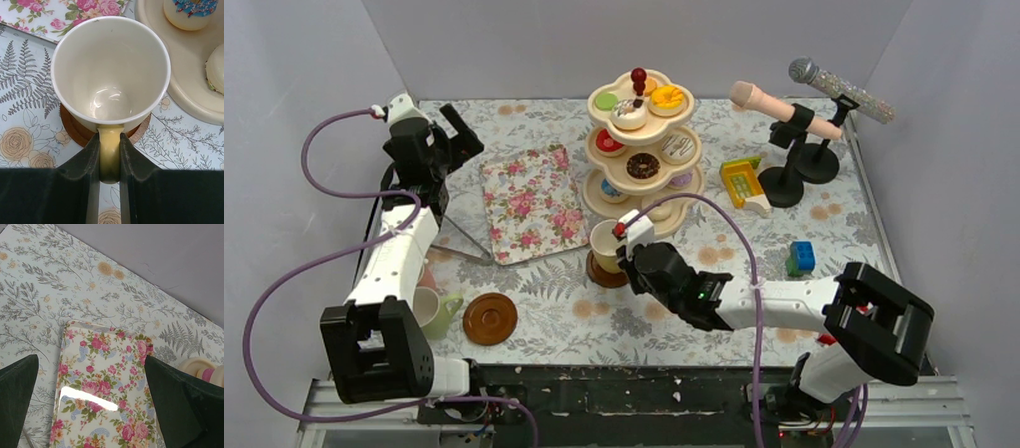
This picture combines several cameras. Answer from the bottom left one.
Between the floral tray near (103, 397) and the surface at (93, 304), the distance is 20 centimetres.
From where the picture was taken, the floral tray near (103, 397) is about 36 centimetres away.
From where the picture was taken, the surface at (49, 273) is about 39 centimetres away.
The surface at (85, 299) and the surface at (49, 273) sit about 10 centimetres from each other.
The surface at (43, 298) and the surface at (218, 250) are 37 centimetres apart.
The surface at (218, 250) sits 39 centimetres from the camera.
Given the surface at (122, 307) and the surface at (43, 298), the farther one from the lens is the surface at (122, 307).
